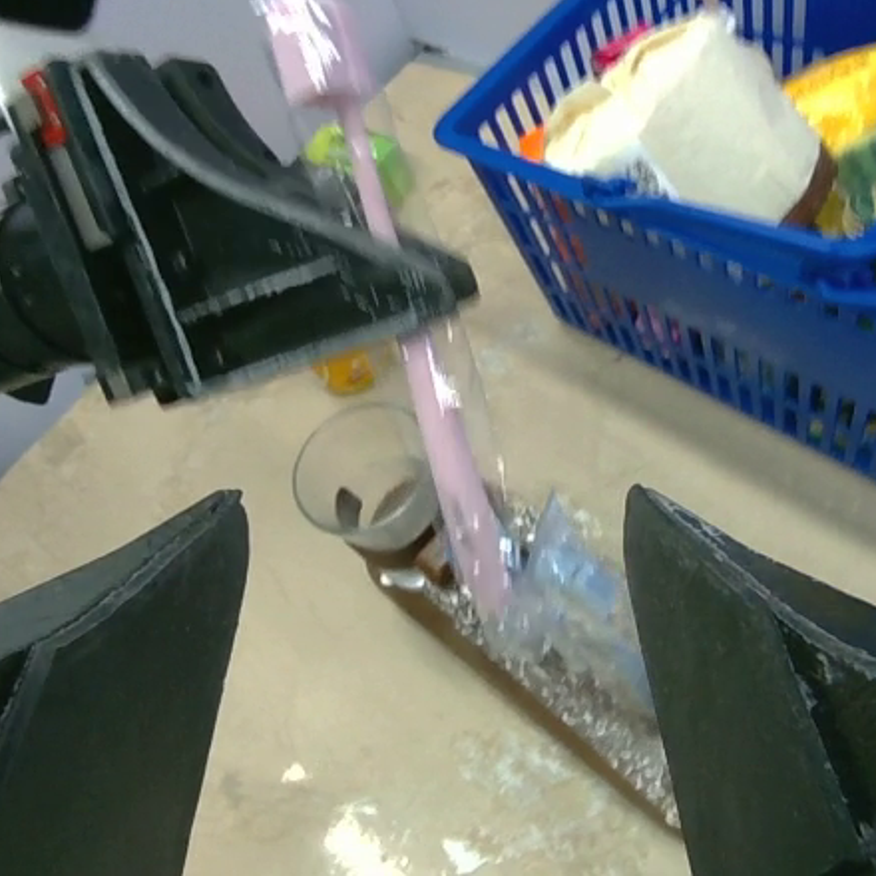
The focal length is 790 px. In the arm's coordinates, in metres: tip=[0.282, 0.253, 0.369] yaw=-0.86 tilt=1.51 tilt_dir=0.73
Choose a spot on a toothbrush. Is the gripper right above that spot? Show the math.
Toothbrush: at (319, 60)
Going straight down, the gripper lands at: (626, 776)
Error right in the picture ≈ -0.020 m
Error up in the picture ≈ 0.116 m
Picture right, in the arm's axes = (cos(yaw), sin(yaw)) = (cos(-0.86), sin(-0.86)) = (0.652, -0.758)
Picture up, in the arm's axes = (-sin(yaw), cos(yaw)) = (0.758, 0.652)
Move = error right × picture right + error up × picture up = -0.020 × (0.652, -0.758) + 0.116 × (0.758, 0.652) = (0.075, 0.091) m
New position = tip + move = (0.282, 0.253) + (0.075, 0.091) = (0.357, 0.344) m
Distance to move = √(0.075² + 0.091²) = 0.118 m
Lined up (within 0.02 m)? 0.118 ≥ 0.02, so no
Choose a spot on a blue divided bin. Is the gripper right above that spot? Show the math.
Blue divided bin: at (767, 317)
Going straight down, the gripper lands at: (626, 776)
Error right in the picture ≈ 0.106 m
Error up in the picture ≈ 0.195 m
Picture right, in the arm's axes = (cos(yaw), sin(yaw)) = (cos(-0.86), sin(-0.86)) = (0.652, -0.758)
Picture up, in the arm's axes = (-sin(yaw), cos(yaw)) = (0.758, 0.652)
Move = error right × picture right + error up × picture up = 0.106 × (0.652, -0.758) + 0.195 × (0.758, 0.652) = (0.217, 0.047) m
New position = tip + move = (0.282, 0.253) + (0.217, 0.047) = (0.499, 0.300) m
Distance to move = √(0.217² + 0.047²) = 0.222 m
Lined up (within 0.02 m)? 0.222 ≥ 0.02, so no
